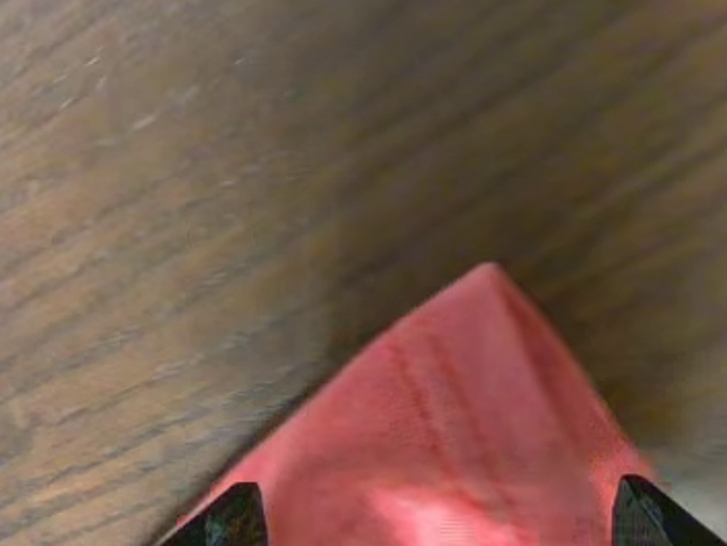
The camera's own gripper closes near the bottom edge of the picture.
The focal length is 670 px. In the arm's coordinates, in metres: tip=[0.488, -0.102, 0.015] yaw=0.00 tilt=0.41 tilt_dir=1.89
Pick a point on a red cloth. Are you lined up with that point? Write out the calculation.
Red cloth: at (437, 474)
Spot straight below the gripper: (450, 489)
Error right in the picture ≈ -0.002 m
Error up in the picture ≈ 0.002 m
Picture right, in the arm's axes = (cos(yaw), sin(yaw)) = (cos(0.00), sin(0.00)) = (1.000, 0.000)
Picture up, in the arm's axes = (-sin(yaw), cos(yaw)) = (0.000, 1.000)
Move = error right * picture right + error up * picture up = -0.002 * (1.000, 0.000) + 0.002 * (0.000, 1.000) = (-0.002, 0.002) m
Goal = tip + move = (0.488, -0.102) + (-0.002, 0.002) = (0.486, -0.100) m
Distance to move = sqrt((-0.002)^2 + 0.002^2) = 0.003 m
Lined up (within 0.02 m)? 0.003 < 0.02, so yes
